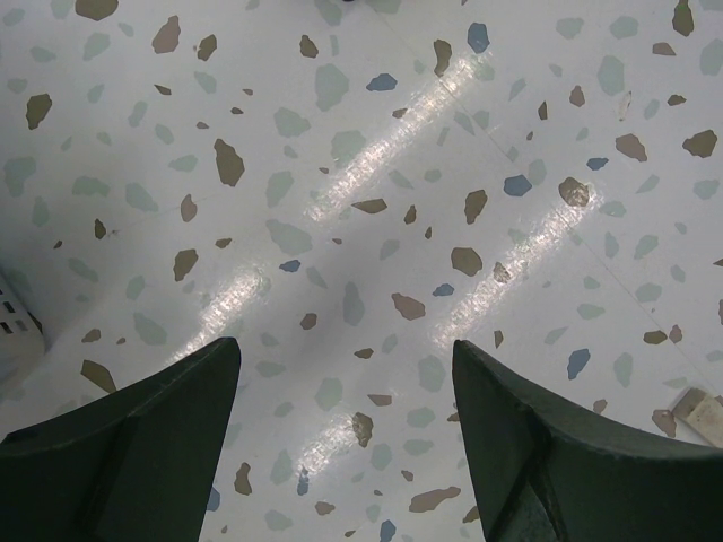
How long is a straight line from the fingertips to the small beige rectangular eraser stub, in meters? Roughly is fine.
0.22 meters.
